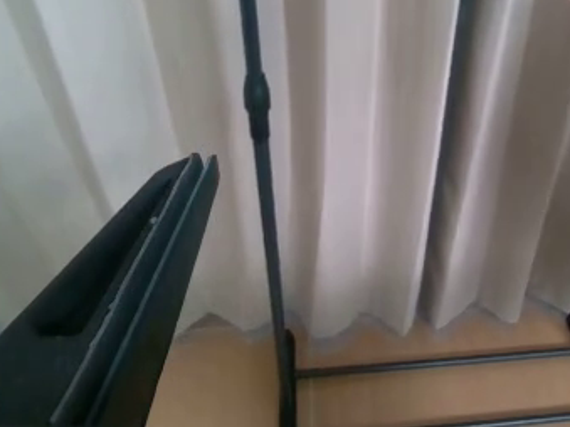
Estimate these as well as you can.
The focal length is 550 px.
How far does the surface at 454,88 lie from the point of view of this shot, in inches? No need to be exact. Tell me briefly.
The range from the camera to the surface at 454,88 is 36in.

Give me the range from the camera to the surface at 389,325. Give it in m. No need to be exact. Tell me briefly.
Measured from the camera, the surface at 389,325 is 1.38m away.

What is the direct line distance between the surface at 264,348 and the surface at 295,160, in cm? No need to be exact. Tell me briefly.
A string stretched from the surface at 264,348 to the surface at 295,160 would measure 56cm.

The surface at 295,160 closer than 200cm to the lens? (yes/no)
Yes

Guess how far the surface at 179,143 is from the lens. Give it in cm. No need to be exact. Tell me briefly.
The surface at 179,143 is at a depth of 104cm.

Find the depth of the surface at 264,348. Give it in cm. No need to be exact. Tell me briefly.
The depth of the surface at 264,348 is 140cm.

